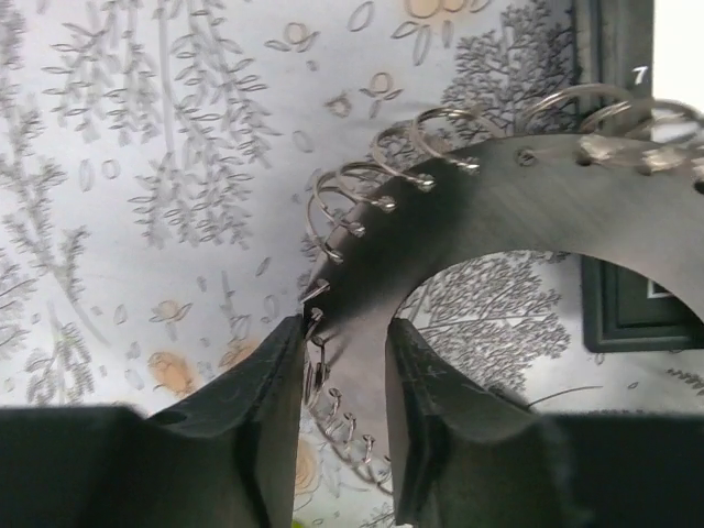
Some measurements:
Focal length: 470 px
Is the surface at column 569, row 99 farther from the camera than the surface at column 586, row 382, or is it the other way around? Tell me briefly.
The more distant is the surface at column 586, row 382.

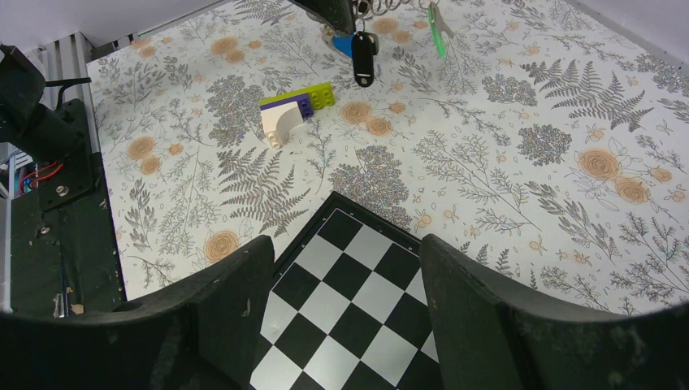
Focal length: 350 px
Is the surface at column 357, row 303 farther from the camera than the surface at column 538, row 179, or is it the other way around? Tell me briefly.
The more distant is the surface at column 538, row 179.

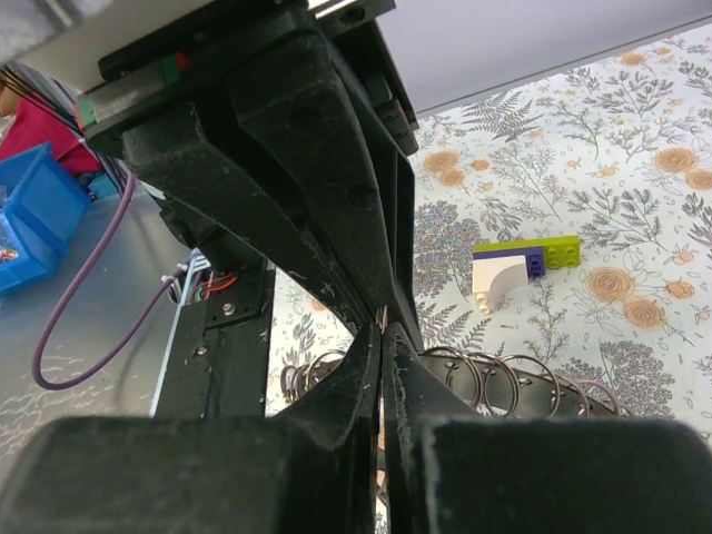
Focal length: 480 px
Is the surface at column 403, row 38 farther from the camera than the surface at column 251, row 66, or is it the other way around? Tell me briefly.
The more distant is the surface at column 403, row 38.

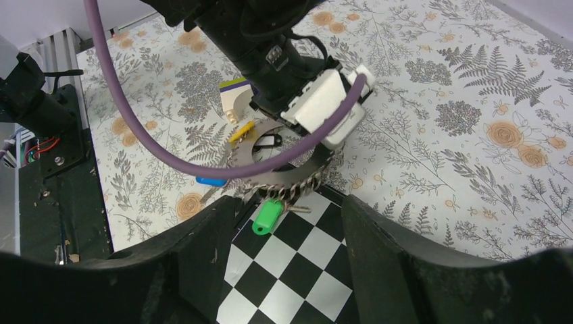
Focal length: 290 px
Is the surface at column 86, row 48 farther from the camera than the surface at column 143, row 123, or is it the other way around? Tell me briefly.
The more distant is the surface at column 86, row 48.

